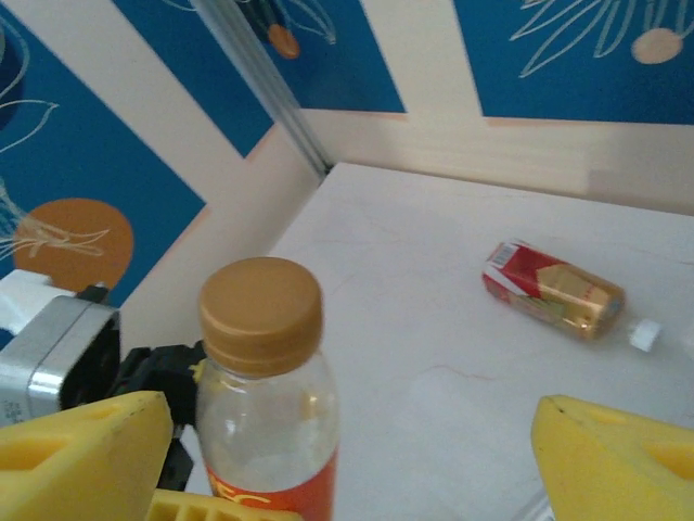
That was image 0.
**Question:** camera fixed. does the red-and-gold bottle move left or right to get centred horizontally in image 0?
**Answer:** Left

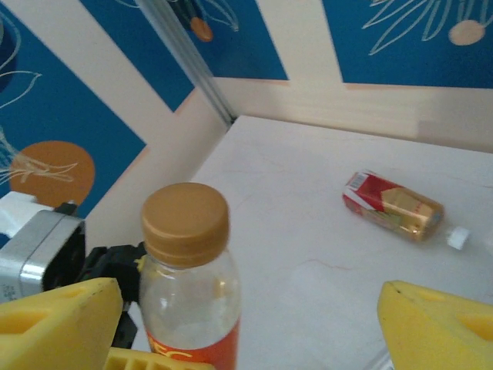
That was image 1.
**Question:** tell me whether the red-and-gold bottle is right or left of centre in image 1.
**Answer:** Right

